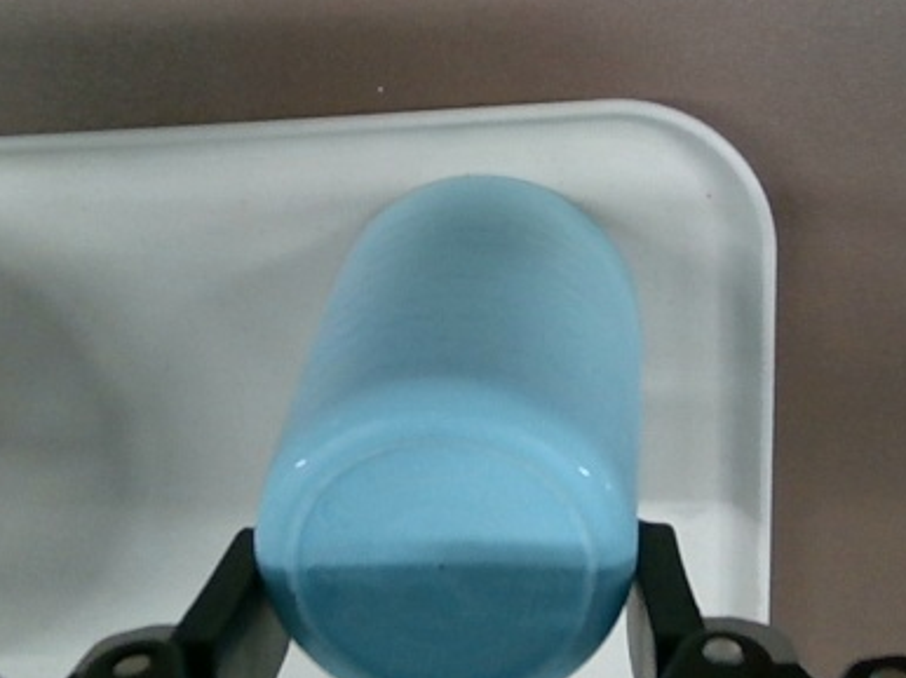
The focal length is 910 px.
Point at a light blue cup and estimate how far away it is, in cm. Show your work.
Position in the image: (447, 519)
Edge pixels: (299, 389), (635, 501)
Size in pixels = sqrt((635 - 299)^2 + (501 - 389)^2) = 354 px
True size: about 5.4 cm
Depth = focal length * true size / size in pixels = 910 * 5.4 / 354 = 13.9 cm
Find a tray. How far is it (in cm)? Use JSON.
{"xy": [109, 294], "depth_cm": 21.0}
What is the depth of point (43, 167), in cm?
20.2
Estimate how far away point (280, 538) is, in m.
0.132
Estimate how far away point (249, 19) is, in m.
0.194
